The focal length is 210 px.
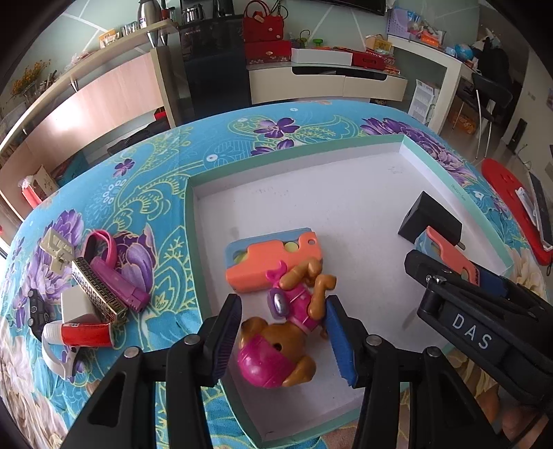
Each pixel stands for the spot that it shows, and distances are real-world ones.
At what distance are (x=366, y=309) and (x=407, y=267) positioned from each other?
0.044 m

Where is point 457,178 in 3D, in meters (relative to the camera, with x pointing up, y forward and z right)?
(0.100, 0.227, 0.268)

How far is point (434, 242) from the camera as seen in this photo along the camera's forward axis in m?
0.129

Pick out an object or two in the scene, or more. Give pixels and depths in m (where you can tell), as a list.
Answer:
- patterned box (99, 290)
- pink clip (104, 249): 0.180 m
- black charger plug (429, 221): 0.140 m

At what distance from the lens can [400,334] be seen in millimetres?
130

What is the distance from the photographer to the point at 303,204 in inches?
7.79

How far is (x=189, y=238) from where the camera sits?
0.500 ft

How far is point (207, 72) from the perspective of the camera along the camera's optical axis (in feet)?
2.529

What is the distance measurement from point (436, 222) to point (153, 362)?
200mm

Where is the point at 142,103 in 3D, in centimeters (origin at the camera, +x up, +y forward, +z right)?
(83.6, 85.7, -82.1)

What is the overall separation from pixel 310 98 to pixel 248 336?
1466mm

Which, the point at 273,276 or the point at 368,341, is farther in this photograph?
the point at 273,276

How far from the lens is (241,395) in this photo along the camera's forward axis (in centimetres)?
11.3

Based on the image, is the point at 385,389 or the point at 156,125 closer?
the point at 385,389

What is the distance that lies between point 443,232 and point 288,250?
12.9 cm

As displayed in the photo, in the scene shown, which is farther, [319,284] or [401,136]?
[401,136]

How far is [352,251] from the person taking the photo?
0.557 ft

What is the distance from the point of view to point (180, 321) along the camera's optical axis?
0.143 metres
